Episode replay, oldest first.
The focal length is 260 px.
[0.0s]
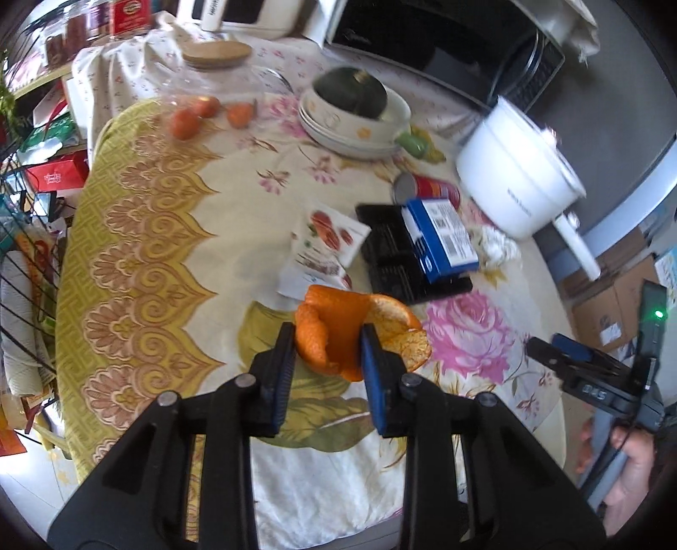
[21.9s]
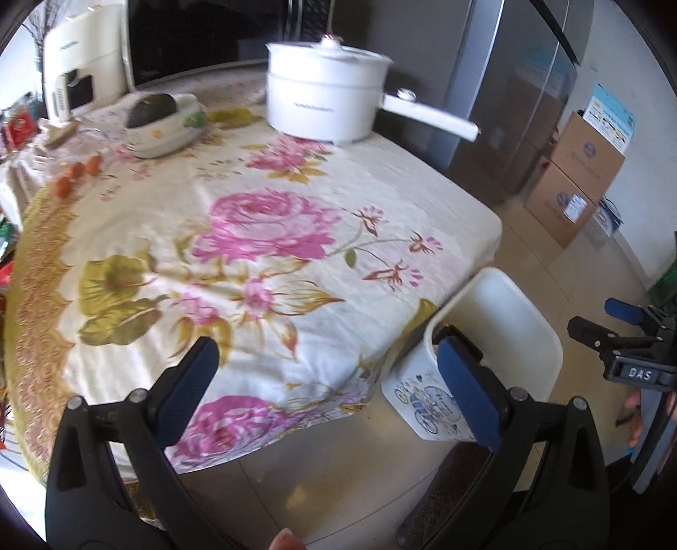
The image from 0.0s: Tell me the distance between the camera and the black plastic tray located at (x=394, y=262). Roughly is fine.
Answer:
0.27 m
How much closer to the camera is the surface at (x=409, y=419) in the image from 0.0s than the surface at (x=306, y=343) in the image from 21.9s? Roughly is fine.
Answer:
0.15 m
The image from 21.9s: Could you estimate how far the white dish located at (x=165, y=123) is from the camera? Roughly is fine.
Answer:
0.30 m
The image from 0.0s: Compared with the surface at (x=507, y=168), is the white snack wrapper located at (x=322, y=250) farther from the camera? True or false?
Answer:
False
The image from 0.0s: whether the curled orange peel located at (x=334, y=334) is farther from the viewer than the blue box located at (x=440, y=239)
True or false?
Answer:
False
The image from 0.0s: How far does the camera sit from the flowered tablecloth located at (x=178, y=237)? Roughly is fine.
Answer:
0.21 m
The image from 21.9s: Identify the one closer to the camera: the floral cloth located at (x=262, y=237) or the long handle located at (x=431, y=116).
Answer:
The floral cloth
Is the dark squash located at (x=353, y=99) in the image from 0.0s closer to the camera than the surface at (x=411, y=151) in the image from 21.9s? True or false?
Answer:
True
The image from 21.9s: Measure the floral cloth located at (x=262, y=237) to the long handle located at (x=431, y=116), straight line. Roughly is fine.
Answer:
0.39 m
